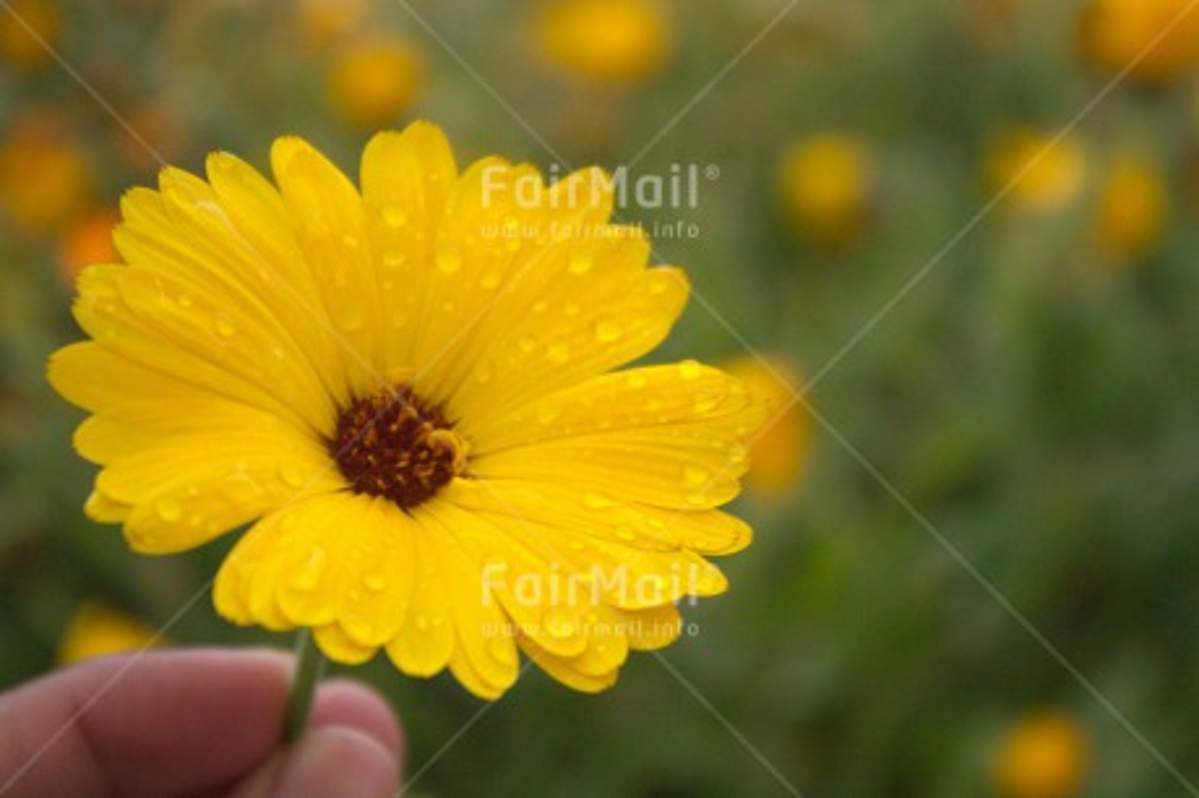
**For this image, is the green flower stem at column 303, row 684 less than 30 centimetres away from the camera?**
yes

**Please determine how far apart the yellow petal at column 334, row 254 and the green flower stem at column 303, row 684 are.**
approximately 4.6 centimetres

**Between pixel column 767, row 640 and the flower disc florets at column 397, row 447, how far is it?**
approximately 12.2 centimetres

**Pixel column 447, row 251 from pixel column 621, row 515, distance?**
approximately 3.3 centimetres

**Check the photo: how much farther is pixel column 871, row 593 than pixel column 621, row 515?**
approximately 12.6 centimetres

